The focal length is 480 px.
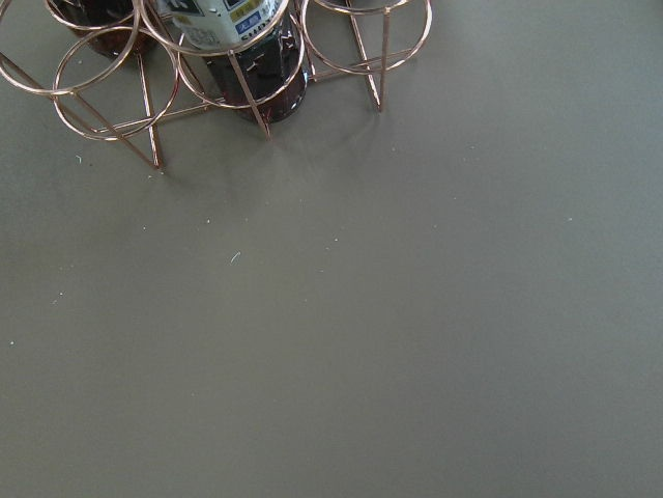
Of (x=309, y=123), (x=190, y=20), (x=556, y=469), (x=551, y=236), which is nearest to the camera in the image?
(x=190, y=20)

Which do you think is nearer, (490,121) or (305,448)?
(305,448)

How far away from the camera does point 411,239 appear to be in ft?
1.146

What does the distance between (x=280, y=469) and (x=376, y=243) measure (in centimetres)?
16.8

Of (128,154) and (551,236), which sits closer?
(551,236)

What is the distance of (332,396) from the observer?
330mm

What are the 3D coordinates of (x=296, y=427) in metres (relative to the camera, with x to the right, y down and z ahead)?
(-0.024, 0.119, 0.326)

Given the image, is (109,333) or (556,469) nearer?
(556,469)

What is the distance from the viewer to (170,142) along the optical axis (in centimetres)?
37.7

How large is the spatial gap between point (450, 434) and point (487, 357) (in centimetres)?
5.7

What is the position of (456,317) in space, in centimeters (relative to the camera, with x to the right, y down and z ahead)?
(8.7, 4.6, 33.6)

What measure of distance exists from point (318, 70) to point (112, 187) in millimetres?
185

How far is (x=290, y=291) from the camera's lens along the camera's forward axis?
1.138 feet

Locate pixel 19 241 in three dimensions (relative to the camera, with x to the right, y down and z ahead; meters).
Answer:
(-0.240, -0.008, 0.368)

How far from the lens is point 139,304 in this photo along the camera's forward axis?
35.2 cm

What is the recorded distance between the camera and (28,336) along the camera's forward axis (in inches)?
13.88

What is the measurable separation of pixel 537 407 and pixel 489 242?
115 millimetres

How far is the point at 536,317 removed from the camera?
0.332 metres

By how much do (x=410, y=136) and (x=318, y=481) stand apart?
0.254m

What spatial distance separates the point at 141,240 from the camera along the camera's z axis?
362 mm

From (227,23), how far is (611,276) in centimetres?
29.5

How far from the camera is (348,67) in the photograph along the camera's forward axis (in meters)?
0.377

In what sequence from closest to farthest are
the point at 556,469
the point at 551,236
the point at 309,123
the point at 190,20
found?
1. the point at 190,20
2. the point at 556,469
3. the point at 551,236
4. the point at 309,123
